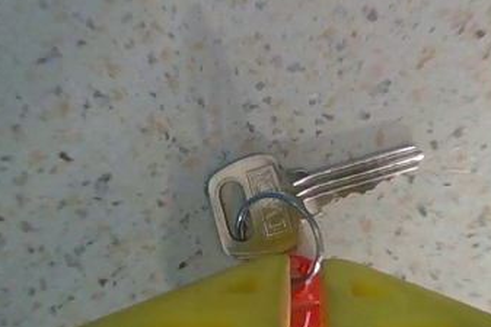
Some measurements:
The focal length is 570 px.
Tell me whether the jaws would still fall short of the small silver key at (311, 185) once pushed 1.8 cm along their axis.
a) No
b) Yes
b
